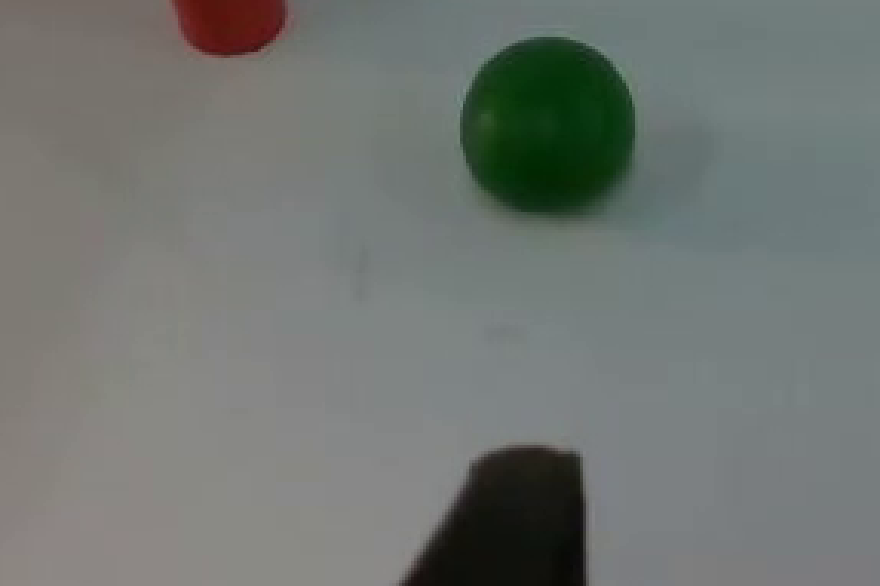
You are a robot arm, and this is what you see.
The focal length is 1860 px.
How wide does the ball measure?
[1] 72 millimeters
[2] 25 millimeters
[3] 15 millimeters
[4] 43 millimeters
[4] 43 millimeters

